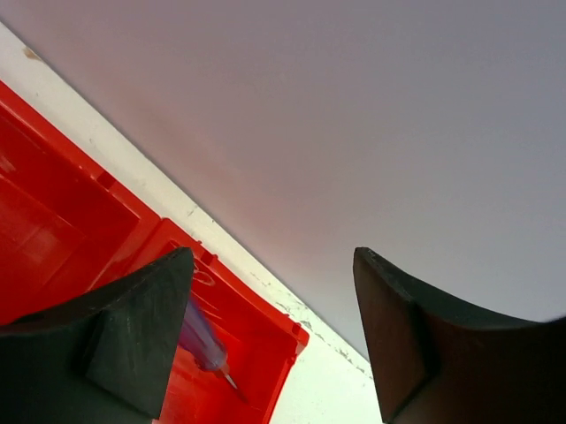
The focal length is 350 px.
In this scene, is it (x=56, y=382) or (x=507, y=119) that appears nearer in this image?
(x=56, y=382)

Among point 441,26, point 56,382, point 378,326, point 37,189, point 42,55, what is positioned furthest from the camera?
point 42,55

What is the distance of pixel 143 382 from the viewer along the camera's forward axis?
101 mm

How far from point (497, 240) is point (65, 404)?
0.772ft

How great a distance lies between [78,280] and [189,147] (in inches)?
4.51

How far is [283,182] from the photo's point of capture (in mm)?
244

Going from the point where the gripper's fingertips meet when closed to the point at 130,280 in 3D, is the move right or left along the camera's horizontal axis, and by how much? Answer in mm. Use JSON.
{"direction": "left", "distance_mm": 41}

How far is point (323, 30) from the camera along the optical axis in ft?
0.52

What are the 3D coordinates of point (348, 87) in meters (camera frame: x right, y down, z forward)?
(0.032, -0.066, 0.175)

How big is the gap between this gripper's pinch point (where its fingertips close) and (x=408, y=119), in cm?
10.0

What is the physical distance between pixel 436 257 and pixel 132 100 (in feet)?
0.78

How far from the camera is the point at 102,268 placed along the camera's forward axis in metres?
0.16

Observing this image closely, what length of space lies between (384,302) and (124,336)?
73 mm

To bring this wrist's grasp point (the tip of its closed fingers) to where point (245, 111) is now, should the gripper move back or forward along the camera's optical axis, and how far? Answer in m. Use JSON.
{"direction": "forward", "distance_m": 0.058}

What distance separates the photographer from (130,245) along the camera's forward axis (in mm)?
171

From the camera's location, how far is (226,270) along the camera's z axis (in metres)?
0.21

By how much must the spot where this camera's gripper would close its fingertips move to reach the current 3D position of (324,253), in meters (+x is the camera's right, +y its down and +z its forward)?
(0.039, 0.014, 0.143)

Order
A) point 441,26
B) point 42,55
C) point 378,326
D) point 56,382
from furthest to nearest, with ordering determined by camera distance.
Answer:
point 42,55 → point 441,26 → point 378,326 → point 56,382

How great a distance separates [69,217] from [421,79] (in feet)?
0.69

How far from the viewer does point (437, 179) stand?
199 mm

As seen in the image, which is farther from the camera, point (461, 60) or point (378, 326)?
point (461, 60)

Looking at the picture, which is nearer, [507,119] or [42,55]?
[507,119]

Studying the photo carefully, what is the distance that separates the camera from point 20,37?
218mm

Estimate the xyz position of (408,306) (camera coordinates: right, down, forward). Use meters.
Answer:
(0.030, 0.022, 0.084)

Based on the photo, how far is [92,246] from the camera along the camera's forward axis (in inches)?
8.13

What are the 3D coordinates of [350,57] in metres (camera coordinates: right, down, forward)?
(0.031, -0.075, 0.163)

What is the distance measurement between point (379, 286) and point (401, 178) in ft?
0.38
